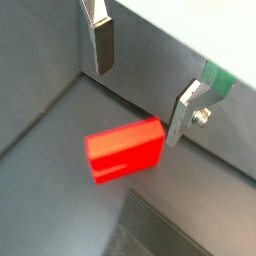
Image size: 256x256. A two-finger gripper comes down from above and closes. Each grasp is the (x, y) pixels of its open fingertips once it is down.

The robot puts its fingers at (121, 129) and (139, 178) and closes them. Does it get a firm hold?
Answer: Yes

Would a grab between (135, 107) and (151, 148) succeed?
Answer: No

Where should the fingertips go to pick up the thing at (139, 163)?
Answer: [[100, 132], [105, 193]]

